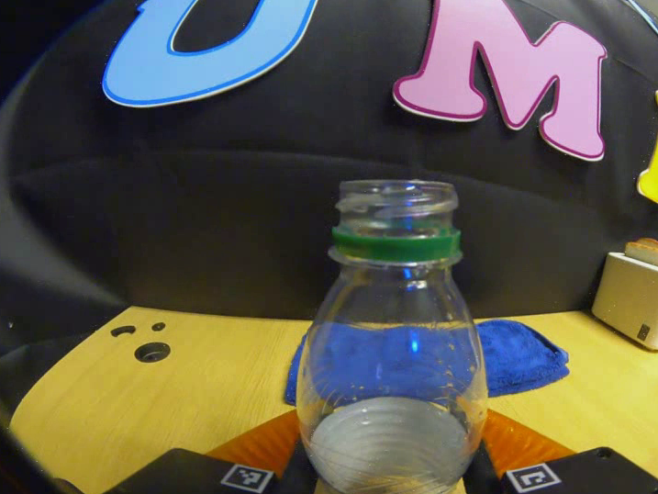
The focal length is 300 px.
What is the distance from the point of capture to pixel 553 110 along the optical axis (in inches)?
11.06

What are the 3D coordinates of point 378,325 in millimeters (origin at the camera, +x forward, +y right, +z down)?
(71, 12, 23)

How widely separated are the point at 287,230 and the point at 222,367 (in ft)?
0.726

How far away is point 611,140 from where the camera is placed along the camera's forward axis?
0.290m

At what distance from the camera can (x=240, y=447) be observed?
0.077 m

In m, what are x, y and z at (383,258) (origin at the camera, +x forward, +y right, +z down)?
(0.070, 0.013, 0.003)

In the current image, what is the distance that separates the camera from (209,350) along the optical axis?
36.0 centimetres

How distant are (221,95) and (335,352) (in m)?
0.361

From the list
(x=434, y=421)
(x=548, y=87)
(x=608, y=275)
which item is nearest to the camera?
(x=434, y=421)

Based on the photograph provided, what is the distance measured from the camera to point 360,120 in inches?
12.50

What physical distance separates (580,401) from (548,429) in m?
0.084

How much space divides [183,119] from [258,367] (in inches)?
14.56

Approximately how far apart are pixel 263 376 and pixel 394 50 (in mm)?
471

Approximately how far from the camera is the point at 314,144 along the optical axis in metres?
0.335

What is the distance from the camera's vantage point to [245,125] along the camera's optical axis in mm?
323

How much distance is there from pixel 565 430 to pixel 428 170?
406 millimetres

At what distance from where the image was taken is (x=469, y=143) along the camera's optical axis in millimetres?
325

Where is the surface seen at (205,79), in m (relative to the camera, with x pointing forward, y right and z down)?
(0.275, -0.162, -0.230)

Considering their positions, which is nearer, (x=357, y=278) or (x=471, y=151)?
(x=357, y=278)

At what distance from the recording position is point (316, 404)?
0.242 ft

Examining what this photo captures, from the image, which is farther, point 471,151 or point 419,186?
point 471,151

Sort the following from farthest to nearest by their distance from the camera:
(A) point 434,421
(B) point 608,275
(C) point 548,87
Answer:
(B) point 608,275
(C) point 548,87
(A) point 434,421

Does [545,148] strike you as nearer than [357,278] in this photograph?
No
